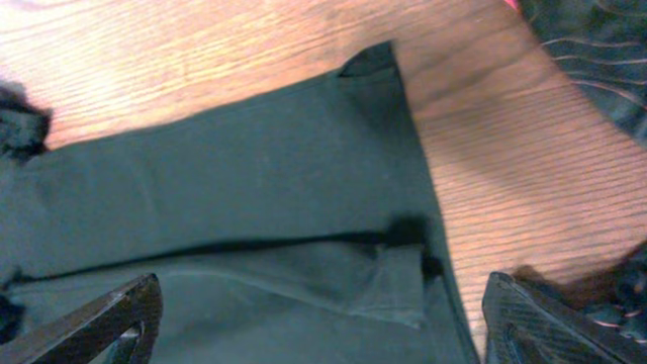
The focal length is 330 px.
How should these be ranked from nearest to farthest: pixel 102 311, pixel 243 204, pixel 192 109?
pixel 102 311 → pixel 243 204 → pixel 192 109

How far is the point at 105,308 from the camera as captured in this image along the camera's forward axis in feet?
0.236

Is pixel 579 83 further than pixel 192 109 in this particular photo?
No

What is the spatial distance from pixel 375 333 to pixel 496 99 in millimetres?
181

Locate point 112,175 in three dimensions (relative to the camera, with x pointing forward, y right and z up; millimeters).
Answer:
(310, -198, 5)

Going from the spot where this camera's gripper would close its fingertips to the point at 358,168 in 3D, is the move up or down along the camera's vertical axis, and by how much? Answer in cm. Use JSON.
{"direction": "up", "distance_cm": 4.4}

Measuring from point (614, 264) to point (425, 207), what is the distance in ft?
0.368

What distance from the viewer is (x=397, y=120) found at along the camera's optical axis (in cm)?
23.9

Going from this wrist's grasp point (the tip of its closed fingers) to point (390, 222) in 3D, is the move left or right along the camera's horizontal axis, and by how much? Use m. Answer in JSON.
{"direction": "right", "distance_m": 0.050}

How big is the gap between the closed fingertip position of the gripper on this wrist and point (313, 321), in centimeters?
16.3

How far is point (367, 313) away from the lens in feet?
0.760

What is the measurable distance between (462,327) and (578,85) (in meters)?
0.171

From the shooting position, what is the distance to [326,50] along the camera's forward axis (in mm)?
260

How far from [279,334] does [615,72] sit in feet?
0.920

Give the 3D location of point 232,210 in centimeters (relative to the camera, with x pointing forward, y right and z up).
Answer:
(27.0, -7.3, -2.5)

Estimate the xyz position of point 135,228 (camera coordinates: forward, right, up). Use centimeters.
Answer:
(29.7, -16.8, -4.3)

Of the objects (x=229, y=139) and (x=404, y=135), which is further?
(x=229, y=139)

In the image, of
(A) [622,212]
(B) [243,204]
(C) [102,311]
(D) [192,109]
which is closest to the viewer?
(C) [102,311]

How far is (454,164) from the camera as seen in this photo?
22.5cm

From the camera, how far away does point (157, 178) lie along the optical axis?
295 mm

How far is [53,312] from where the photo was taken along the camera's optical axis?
0.315 m

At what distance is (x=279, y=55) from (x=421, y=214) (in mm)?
170

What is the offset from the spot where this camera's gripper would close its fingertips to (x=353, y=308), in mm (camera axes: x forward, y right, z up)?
(140, 24, -57)

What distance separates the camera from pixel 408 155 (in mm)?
234

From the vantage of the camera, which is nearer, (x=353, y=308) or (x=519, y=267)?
(x=519, y=267)

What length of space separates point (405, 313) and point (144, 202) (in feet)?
0.793

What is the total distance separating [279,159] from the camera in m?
0.263
